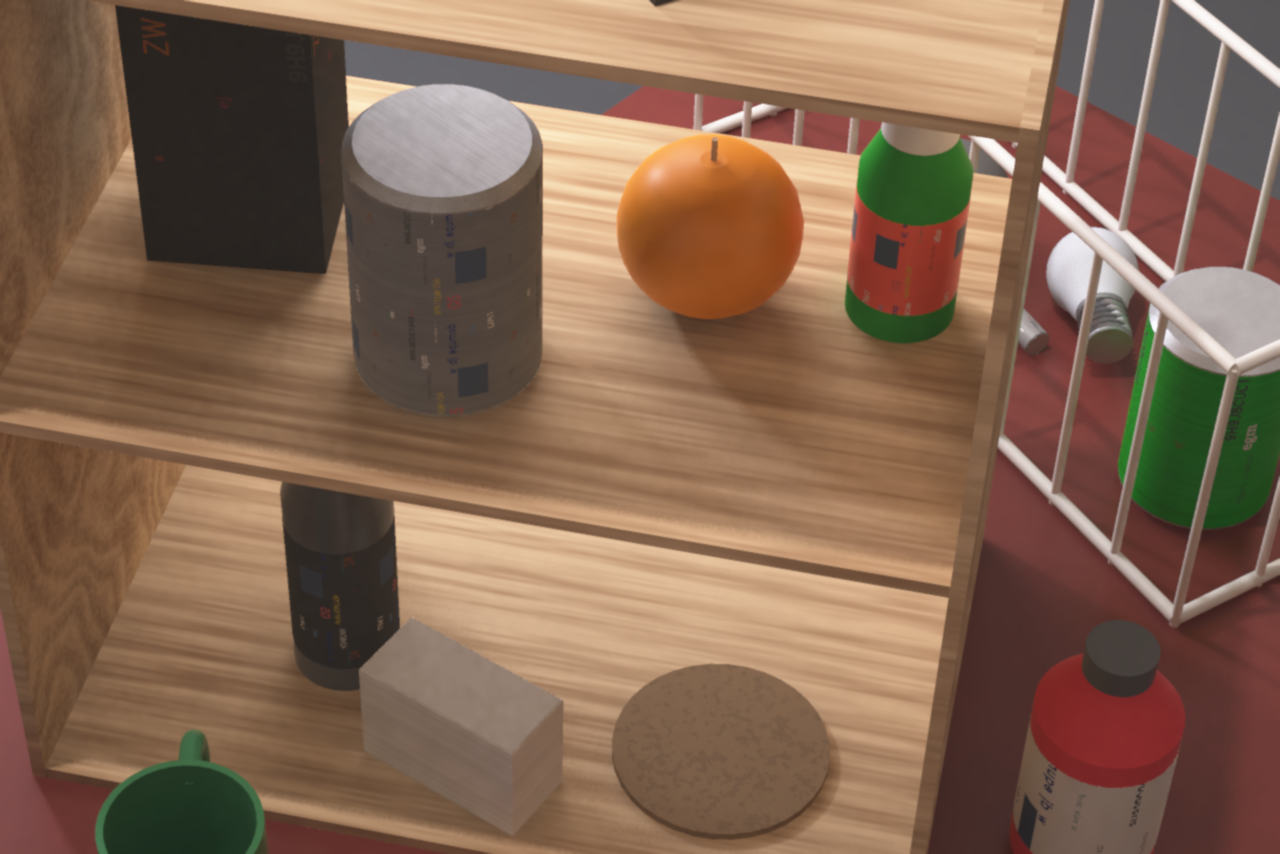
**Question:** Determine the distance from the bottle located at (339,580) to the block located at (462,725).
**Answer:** 0.09 metres

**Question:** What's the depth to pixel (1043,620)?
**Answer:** 1.33 metres

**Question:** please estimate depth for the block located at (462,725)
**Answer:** 1.19 metres

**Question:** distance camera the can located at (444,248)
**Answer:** 1.04 metres

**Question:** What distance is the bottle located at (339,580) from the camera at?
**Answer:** 1.23 metres

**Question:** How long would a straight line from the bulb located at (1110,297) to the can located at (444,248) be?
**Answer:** 0.51 metres

